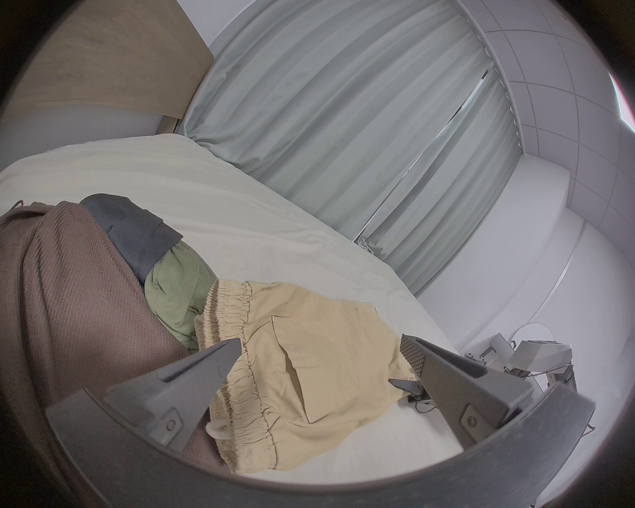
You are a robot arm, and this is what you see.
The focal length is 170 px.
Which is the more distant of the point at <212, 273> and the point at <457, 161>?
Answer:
point at <457, 161>
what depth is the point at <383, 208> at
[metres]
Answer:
1.279
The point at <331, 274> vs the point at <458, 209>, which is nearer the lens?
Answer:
point at <331, 274>
